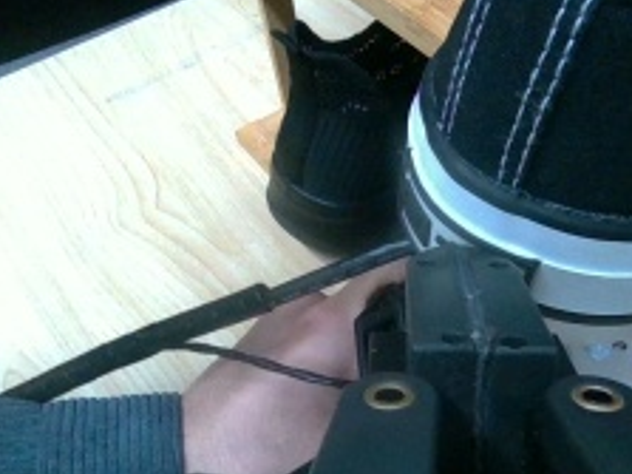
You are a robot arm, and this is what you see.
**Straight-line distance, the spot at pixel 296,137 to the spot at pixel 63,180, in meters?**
0.196 m

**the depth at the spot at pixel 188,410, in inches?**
9.1 in

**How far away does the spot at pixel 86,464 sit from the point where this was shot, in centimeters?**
21.5 cm

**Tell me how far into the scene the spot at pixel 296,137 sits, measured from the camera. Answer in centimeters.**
31.8 cm

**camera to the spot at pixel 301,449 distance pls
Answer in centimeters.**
22.0 cm

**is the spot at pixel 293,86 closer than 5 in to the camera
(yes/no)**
no

